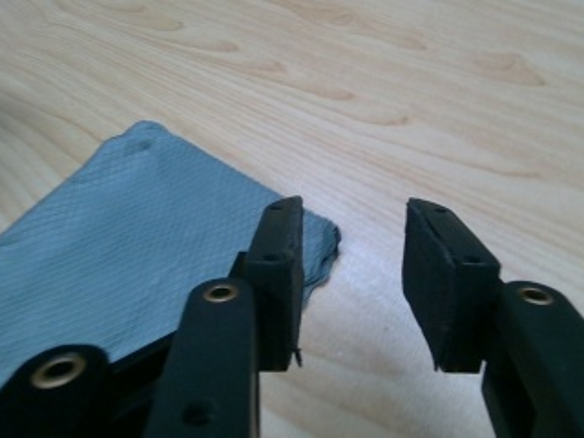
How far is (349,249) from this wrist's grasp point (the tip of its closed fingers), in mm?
49

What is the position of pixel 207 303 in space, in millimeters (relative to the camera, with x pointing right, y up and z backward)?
(-14, -15, -70)

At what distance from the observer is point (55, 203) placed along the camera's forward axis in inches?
7.45

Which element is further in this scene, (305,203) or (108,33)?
(108,33)

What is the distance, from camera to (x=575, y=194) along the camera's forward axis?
0.519 ft

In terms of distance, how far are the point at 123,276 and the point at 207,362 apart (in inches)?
4.86

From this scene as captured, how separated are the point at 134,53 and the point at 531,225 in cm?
24.6

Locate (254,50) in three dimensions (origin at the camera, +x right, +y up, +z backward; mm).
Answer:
(-22, 103, -243)

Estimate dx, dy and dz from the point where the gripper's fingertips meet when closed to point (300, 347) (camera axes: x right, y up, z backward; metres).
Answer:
(-0.014, -0.039, -0.030)

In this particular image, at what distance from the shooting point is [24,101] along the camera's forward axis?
0.243 meters

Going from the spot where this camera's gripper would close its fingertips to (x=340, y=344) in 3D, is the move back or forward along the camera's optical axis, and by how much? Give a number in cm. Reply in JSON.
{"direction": "forward", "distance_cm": 2.8}

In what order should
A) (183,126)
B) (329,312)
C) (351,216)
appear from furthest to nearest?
(183,126) → (351,216) → (329,312)

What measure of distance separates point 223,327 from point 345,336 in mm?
86

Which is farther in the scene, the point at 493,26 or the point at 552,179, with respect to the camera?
the point at 493,26

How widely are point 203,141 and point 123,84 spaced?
0.076 metres

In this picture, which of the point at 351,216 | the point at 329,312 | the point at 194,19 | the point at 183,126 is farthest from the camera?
the point at 194,19

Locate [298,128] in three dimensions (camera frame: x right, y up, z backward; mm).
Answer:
(4, 46, -201)

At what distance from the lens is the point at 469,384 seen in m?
0.125

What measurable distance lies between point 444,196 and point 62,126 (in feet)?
0.667

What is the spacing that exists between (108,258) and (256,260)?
122 mm

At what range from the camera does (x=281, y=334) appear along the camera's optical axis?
0.075 meters

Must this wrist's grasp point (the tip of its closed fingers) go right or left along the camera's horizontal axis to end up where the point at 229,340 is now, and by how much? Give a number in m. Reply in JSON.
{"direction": "left", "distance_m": 0.027}

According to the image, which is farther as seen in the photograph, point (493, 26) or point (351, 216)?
point (493, 26)

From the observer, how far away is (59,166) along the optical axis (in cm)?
20.9

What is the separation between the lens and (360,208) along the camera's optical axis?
16.9 centimetres

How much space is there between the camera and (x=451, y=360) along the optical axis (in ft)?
0.231

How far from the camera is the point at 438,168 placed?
0.574ft
